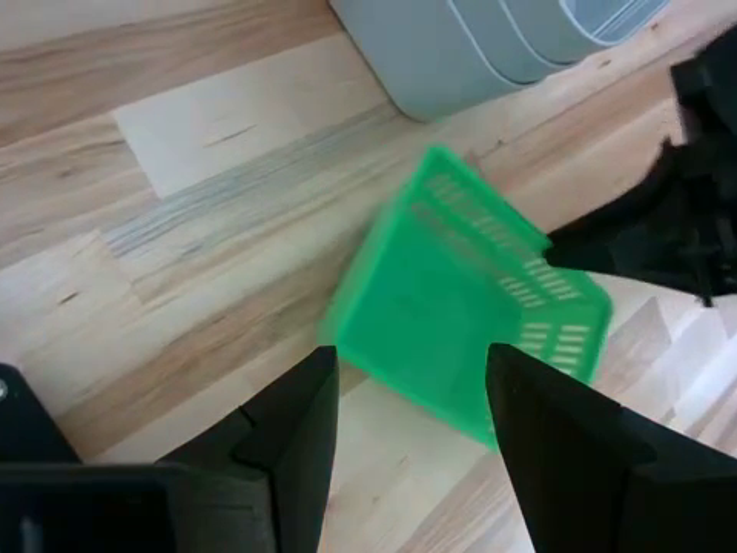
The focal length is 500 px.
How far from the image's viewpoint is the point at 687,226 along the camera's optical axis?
219 millimetres

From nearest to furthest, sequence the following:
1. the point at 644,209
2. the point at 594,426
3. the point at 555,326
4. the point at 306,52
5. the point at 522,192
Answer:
1. the point at 594,426
2. the point at 644,209
3. the point at 306,52
4. the point at 555,326
5. the point at 522,192

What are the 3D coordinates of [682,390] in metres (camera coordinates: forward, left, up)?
(0.414, -0.264, -0.096)

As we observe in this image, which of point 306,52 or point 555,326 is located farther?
point 555,326

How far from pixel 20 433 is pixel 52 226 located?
0.277ft

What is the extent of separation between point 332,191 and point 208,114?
0.238 feet

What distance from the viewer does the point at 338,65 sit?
27.4 cm

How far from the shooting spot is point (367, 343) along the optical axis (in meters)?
0.270

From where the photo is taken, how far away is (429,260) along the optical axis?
28.8cm

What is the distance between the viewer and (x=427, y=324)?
28.6 centimetres

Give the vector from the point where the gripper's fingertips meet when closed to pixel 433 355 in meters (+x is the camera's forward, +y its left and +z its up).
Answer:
(0.177, -0.028, -0.025)

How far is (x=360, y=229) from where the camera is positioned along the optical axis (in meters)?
0.277

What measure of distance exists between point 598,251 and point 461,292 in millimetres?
80

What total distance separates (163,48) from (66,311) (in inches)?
5.02

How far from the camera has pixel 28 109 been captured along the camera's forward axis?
20.6 centimetres

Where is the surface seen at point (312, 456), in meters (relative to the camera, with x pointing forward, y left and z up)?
(0.078, 0.009, -0.028)

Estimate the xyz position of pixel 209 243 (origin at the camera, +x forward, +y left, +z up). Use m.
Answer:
(0.239, 0.076, 0.016)

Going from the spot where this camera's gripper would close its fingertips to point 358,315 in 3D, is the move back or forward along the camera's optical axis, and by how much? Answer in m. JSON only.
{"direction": "forward", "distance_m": 0.160}

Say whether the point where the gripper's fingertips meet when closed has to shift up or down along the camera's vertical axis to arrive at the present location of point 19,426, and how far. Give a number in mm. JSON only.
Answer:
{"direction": "down", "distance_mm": 38}

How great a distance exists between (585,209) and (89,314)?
0.324m

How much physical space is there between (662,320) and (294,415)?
1.365 feet

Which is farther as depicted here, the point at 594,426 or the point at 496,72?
the point at 496,72

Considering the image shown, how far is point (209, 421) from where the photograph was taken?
9.28 inches

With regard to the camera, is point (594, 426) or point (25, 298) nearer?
point (594, 426)

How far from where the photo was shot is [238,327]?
244mm

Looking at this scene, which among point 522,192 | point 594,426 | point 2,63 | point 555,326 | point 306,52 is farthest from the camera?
point 522,192

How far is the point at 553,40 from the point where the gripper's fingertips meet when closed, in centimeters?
15.6
